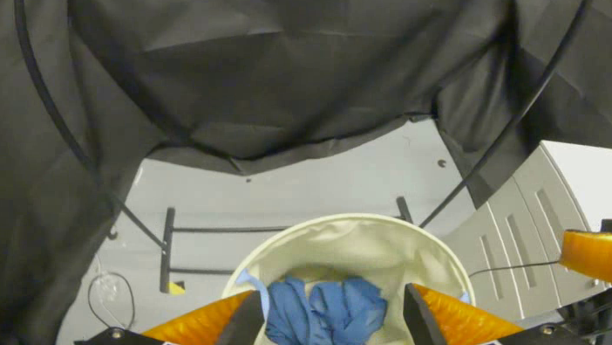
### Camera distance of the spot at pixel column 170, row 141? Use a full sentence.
From the lens, the spot at pixel column 170, row 141 is about 41.6 inches away.

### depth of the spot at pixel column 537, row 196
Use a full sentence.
The camera depth at the spot at pixel column 537, row 196 is 18.6 inches.

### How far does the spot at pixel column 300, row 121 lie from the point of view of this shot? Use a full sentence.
The spot at pixel column 300, row 121 sits 42.0 inches from the camera.

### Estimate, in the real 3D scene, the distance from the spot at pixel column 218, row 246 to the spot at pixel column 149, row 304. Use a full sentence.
A string stretched from the spot at pixel column 218, row 246 to the spot at pixel column 149, row 304 would measure 14.3 inches.

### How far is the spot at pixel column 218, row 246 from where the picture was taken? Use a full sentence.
The distance between the lens and the spot at pixel column 218, row 246 is 35.3 inches.

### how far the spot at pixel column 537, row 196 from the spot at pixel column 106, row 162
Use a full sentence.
In the real scene, the spot at pixel column 537, row 196 and the spot at pixel column 106, row 162 are separated by 52.4 inches, point to point.

